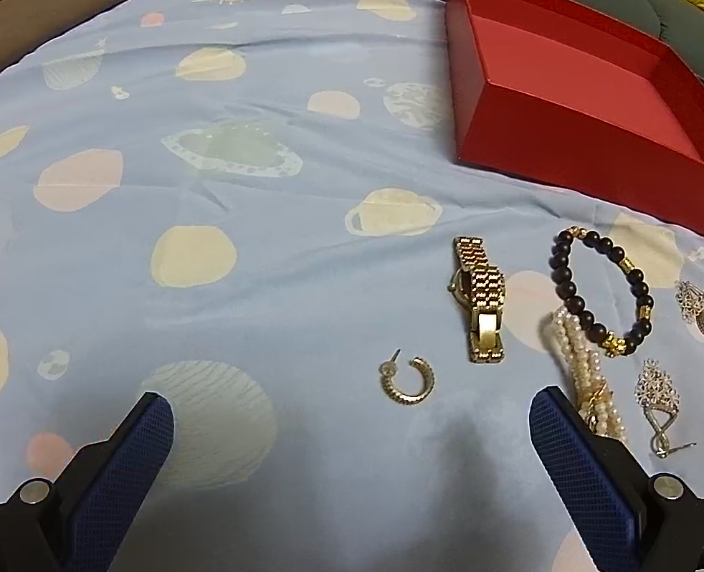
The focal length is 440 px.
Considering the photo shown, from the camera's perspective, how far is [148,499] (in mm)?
115

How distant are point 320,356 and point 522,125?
0.467 feet

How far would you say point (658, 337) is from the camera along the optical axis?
175 mm

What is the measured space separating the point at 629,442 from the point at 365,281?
0.417ft

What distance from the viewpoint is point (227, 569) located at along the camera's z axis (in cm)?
10.8

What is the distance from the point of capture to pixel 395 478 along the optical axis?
0.131 metres

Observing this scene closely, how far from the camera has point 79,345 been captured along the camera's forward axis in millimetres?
138

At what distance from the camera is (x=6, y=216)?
0.533 ft

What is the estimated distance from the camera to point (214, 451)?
12.7 cm

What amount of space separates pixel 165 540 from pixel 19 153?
20.9 centimetres

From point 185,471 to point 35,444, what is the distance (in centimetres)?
5.6

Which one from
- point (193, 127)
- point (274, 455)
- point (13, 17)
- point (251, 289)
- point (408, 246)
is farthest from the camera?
point (13, 17)

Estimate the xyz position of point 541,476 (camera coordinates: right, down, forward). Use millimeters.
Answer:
(66, 67, 136)

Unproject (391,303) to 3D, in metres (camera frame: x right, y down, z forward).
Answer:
(0.015, 0.007, 0.167)

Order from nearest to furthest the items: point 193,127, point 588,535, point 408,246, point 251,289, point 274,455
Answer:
point 588,535 < point 274,455 < point 251,289 < point 408,246 < point 193,127

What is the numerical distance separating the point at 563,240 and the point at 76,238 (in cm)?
22.0

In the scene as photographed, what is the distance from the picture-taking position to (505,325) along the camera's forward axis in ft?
0.552

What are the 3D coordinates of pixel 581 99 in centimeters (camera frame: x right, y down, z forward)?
(17.7, -14.2, 28.9)

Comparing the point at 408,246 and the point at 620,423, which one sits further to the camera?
the point at 408,246

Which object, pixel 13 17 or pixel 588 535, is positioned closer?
pixel 588 535

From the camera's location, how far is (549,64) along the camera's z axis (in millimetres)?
315

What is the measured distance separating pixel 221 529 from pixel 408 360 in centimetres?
8.5

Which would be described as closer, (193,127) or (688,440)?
(688,440)
